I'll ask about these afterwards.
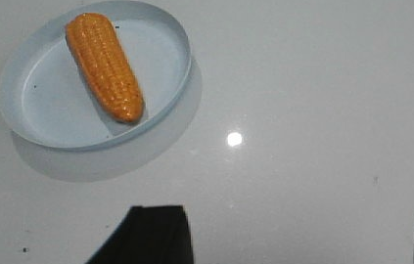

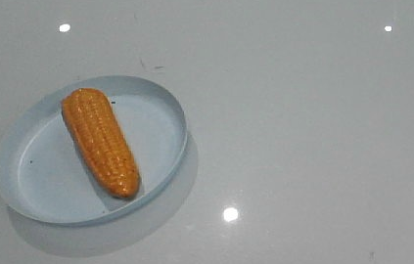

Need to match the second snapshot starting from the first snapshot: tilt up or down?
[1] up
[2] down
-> [1] up
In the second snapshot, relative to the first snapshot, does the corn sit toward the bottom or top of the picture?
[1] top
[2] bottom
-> [2] bottom
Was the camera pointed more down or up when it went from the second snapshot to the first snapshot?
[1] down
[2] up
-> [1] down
